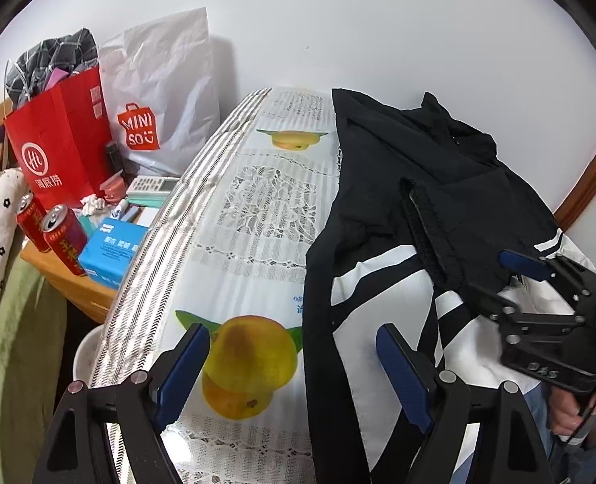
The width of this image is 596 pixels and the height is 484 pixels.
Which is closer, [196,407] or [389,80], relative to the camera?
[196,407]

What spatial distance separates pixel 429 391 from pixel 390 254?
123mm

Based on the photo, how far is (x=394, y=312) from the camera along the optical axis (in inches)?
5.10

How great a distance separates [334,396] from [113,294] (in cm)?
34.1

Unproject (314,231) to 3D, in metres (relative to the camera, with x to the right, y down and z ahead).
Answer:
(0.013, -0.008, 0.190)

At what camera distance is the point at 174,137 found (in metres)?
0.363

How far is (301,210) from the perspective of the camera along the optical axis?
201 millimetres

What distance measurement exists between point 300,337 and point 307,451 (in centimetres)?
6.9

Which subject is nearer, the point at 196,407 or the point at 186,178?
the point at 196,407

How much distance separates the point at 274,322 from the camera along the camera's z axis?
0.141m

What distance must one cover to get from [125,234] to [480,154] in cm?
64.2

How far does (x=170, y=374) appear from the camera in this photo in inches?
2.62

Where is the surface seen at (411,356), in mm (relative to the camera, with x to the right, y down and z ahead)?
(43, 42, 78)

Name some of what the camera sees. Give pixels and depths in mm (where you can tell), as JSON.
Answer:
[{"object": "table", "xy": [257, 230], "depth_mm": 180}, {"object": "ribbed cuff", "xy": [429, 238], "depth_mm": 167}, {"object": "remote", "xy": [152, 184], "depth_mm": 389}, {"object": "blue tissue pack", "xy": [112, 254], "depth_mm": 255}, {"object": "white Miniso bag", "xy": [164, 102], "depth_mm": 310}, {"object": "red paper bag", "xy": [60, 142]}]

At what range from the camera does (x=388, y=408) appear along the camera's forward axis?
0.271 ft

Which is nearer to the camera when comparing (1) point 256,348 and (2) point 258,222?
(1) point 256,348

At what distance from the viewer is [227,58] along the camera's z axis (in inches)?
14.04

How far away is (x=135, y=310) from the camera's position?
125 mm
